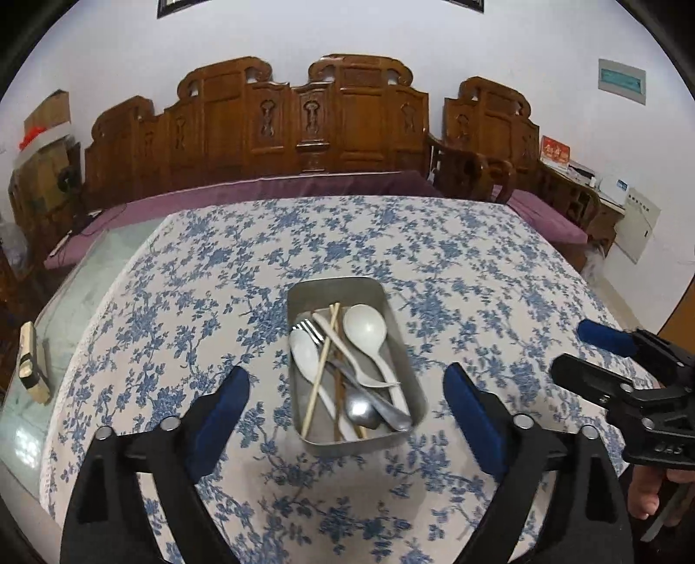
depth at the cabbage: not in view
white spoon (x, y): (347, 347)
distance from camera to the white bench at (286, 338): not found
camera depth of the surface at (423, 448): 9.4 inches
lens-to-surface at (193, 377) distance: 11.3 inches
pixel of the tray: (415, 382)
